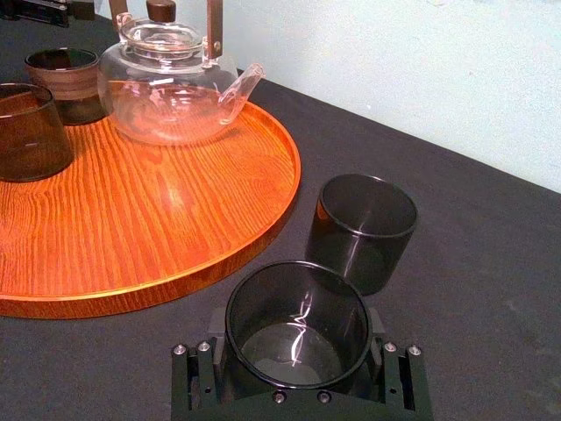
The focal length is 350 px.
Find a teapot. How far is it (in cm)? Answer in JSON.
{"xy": [170, 88], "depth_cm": 31.8}
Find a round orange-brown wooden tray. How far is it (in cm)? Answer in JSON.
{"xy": [138, 225], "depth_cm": 26.5}
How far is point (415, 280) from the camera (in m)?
0.255
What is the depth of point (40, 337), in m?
0.194
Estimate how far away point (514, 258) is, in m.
0.286
